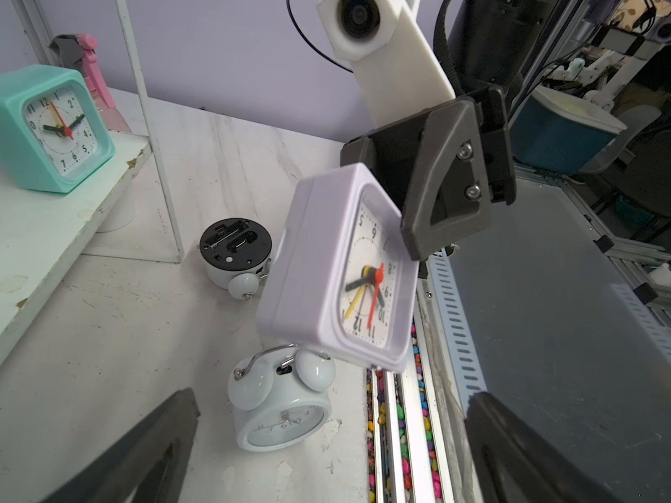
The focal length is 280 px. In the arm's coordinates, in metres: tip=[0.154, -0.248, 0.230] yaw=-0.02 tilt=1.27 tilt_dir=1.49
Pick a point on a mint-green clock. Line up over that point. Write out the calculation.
Mint-green clock: pixel (30, 110)
Spot straight below the gripper: (291, 498)
Gap right in the image ≈ -0.189 m
Gap up in the image ≈ 0.145 m
Image right, in the arm's axes = (cos(yaw), sin(yaw)) = (cos(-0.02), sin(-0.02)) = (1.000, -0.020)
Image up, in the arm's axes = (-sin(yaw), cos(yaw)) = (0.020, 1.000)
Move = gap right × image right + gap up × image up = -0.189 × (1.000, -0.020) + 0.145 × (0.020, 1.000) = (-0.186, 0.149) m
Goal = tip + move = (0.154, -0.248) + (-0.186, 0.149) = (-0.032, -0.099) m
Distance to move = √((-0.186)² + 0.149²) = 0.238 m
Lined up before moving (within 0.02 m)? 0.238 ≥ 0.02, so no
